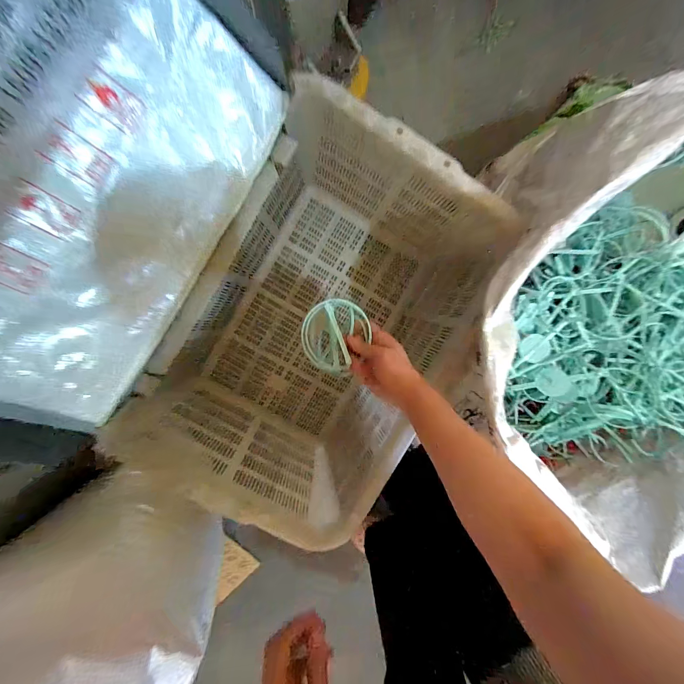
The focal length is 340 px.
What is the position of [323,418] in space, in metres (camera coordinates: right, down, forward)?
(-0.044, 0.180, 0.789)

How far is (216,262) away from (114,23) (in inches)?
11.47

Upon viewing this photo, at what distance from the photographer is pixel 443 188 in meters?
0.522

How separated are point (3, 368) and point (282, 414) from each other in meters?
0.483

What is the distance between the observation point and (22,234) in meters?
0.403

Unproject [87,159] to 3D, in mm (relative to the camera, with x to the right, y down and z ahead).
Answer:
(-315, -226, 417)

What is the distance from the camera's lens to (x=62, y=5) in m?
0.368

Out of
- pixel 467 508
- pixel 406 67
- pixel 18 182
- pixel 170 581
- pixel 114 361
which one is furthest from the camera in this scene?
pixel 406 67

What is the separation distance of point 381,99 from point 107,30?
60.0 cm

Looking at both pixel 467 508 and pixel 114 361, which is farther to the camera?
pixel 114 361

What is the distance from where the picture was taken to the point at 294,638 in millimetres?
312

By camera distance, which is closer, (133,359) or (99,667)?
(99,667)

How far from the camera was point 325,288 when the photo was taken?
76.7 cm

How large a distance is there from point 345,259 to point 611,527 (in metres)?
0.680

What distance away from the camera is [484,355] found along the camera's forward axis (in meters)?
0.392

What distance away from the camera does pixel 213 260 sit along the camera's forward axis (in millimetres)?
533

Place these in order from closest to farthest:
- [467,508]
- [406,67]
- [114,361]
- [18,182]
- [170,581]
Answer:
[467,508] → [18,182] → [114,361] → [170,581] → [406,67]

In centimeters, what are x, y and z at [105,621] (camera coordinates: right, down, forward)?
(-33.9, 40.0, 48.3)

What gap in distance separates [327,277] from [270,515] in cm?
48.9

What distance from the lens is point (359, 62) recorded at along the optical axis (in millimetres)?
667

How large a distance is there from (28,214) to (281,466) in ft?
1.758

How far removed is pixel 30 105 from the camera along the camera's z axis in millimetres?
378

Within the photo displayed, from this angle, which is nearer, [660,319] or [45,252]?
[45,252]
